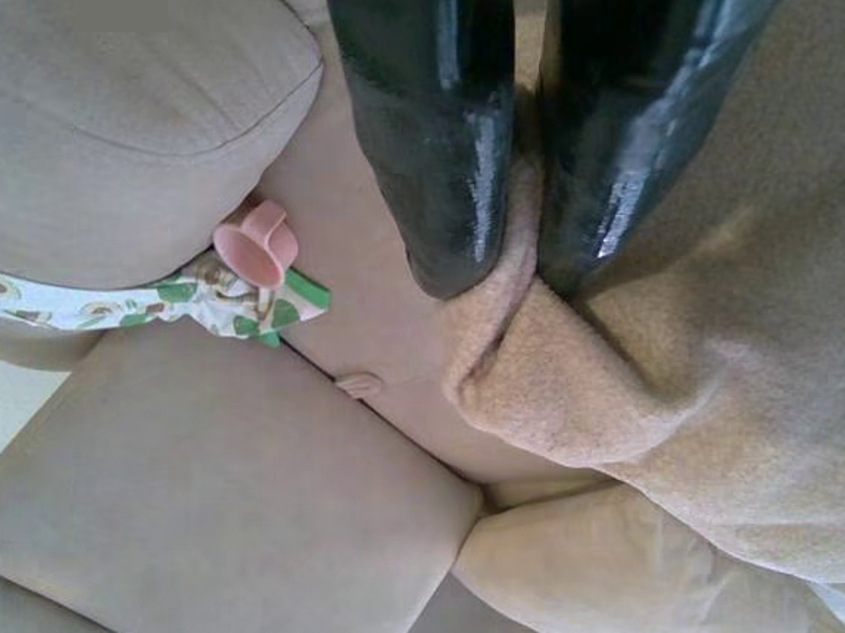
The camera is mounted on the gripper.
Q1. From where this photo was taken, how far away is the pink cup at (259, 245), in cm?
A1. Looks like 50.2 centimeters.

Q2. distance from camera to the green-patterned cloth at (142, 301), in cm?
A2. Looks like 56.0 centimeters.

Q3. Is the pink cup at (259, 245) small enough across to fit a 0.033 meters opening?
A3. No

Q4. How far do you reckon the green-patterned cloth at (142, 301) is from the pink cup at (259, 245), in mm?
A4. 149 millimeters

